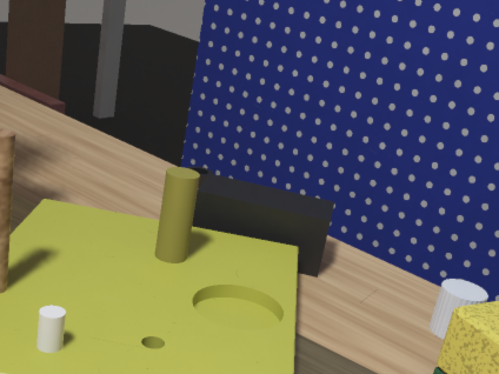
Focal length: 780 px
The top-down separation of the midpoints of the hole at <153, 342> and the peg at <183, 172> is 7.3 centimetres.
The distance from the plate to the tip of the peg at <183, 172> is 3.9 centimetres.
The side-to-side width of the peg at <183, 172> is 1.4 centimetres.
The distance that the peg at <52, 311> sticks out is 1.3 centimetres.
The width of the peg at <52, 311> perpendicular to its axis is 0.8 centimetres.
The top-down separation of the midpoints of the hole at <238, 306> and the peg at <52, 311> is 7.9 centimetres.
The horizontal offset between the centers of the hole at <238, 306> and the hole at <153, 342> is 4.7 centimetres.
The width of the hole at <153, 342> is 0.8 centimetres.
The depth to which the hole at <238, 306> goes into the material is 0.6 centimetres.
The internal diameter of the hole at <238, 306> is 3.7 centimetres.
